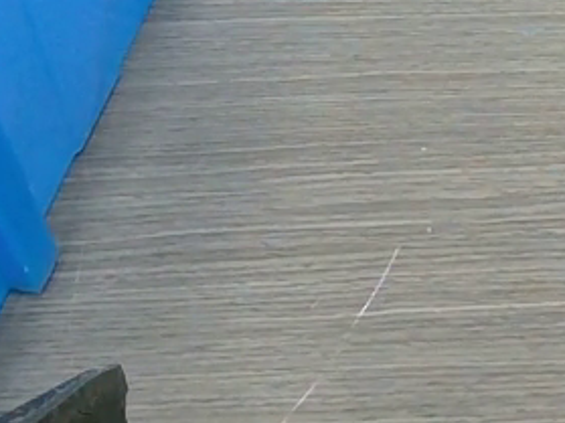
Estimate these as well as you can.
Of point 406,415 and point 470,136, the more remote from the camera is point 470,136.
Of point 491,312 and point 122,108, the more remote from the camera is point 122,108.
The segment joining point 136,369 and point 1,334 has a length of 0.041 m.
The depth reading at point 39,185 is 0.265 m.
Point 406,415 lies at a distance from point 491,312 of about 0.042 m.
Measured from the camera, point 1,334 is 0.258 m away.
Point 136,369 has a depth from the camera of 0.249 m.
